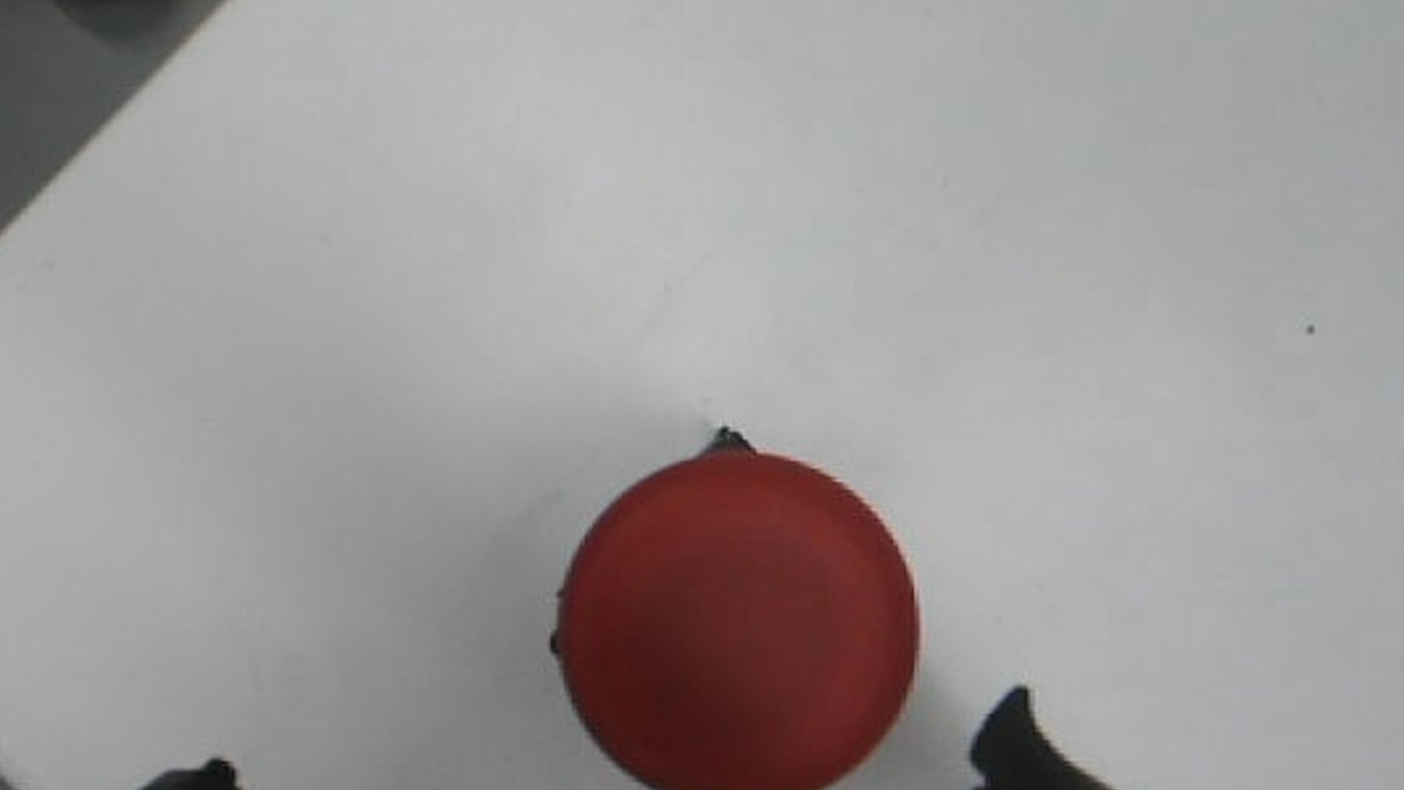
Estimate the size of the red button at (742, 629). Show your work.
Actual size ≈ 3.7 cm
Edge pixels: (581, 710), (899, 551)
Size in pixels = √((899 - 581)² + (710 - 551)²) = 356 px
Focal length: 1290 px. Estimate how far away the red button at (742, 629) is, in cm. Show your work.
Depth = focal length · actual size / size in pixels = 1290 · 3.7 / 356 = 13.4 cm
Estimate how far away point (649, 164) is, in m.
0.21
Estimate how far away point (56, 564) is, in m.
0.21
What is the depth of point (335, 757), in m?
0.21
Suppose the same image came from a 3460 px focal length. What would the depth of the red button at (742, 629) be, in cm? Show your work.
Depth = focal length · actual size / size in pixels = 3460 · 3.7 / 356 = 36.0 cm
